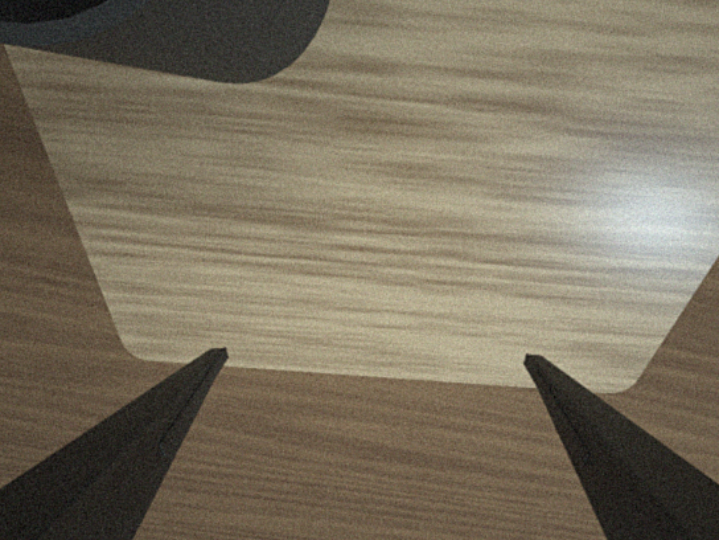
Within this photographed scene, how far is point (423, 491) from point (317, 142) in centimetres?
28.0

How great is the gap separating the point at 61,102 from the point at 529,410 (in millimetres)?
302

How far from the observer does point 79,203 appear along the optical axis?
0.538 ft

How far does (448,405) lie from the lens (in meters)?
0.210

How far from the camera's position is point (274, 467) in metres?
0.253

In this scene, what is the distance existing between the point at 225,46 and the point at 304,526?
0.366m

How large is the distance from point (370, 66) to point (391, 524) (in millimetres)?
356

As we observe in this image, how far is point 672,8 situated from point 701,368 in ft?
0.650

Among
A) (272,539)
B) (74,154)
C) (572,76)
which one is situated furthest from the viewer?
(272,539)

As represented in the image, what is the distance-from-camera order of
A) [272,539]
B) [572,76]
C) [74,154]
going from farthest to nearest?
1. [272,539]
2. [74,154]
3. [572,76]

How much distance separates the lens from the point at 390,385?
205mm

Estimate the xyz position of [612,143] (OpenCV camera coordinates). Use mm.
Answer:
(110, -54, 134)

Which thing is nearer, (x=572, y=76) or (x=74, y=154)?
(x=572, y=76)

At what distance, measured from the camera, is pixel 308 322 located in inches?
7.33

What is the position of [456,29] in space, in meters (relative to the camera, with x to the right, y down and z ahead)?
(0.037, -0.090, 0.123)

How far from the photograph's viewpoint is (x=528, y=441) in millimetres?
221

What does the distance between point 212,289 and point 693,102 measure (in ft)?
0.781

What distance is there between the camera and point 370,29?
0.410 ft

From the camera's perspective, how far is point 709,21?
115mm

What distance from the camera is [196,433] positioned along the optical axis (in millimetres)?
239

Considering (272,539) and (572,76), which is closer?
(572,76)

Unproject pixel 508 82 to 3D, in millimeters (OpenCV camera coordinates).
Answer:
(60, -74, 128)
